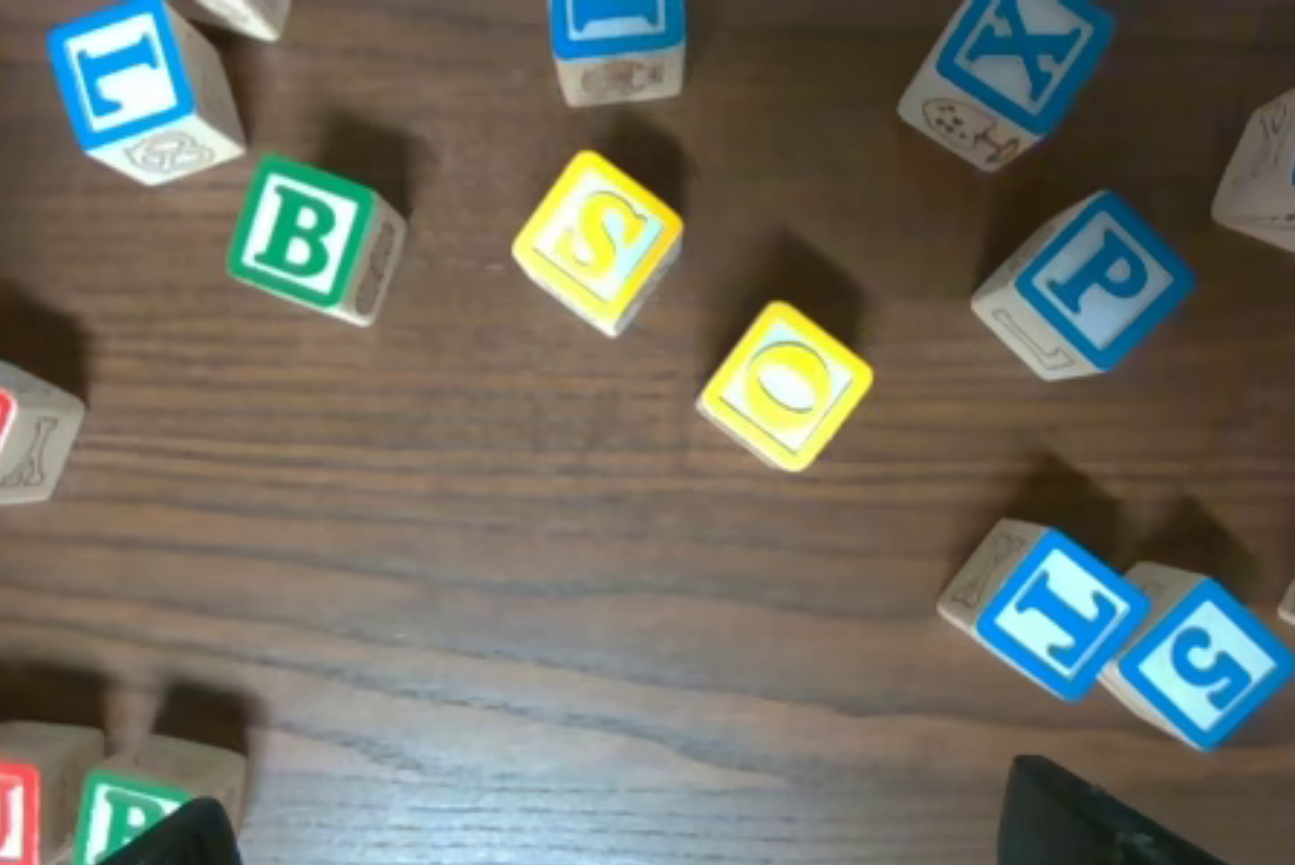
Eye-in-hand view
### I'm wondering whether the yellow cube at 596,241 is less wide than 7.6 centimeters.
Yes

